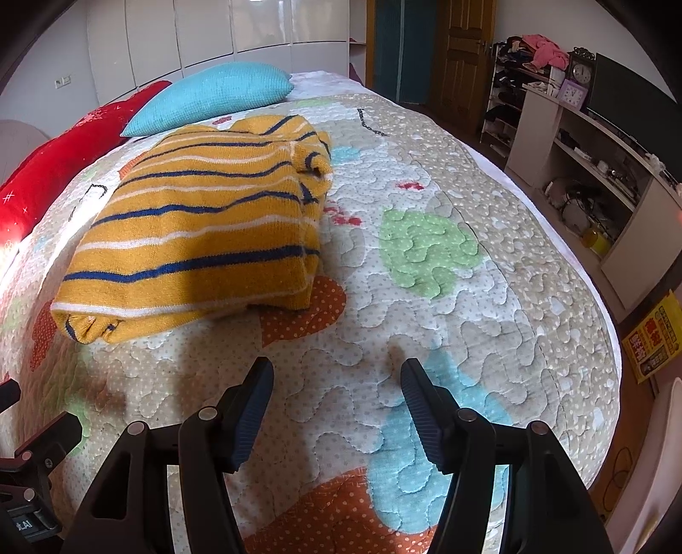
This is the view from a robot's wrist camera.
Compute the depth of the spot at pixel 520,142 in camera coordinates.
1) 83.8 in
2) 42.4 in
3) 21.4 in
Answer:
2) 42.4 in
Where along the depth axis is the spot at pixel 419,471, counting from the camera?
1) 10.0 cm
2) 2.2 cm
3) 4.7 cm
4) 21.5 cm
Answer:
1) 10.0 cm
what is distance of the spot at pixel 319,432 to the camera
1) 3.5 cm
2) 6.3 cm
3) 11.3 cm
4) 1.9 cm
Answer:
3) 11.3 cm
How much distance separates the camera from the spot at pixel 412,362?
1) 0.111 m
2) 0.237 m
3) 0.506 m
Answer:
1) 0.111 m
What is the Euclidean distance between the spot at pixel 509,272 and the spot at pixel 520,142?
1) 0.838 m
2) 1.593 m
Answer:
2) 1.593 m
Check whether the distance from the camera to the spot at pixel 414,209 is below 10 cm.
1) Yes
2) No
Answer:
2) No
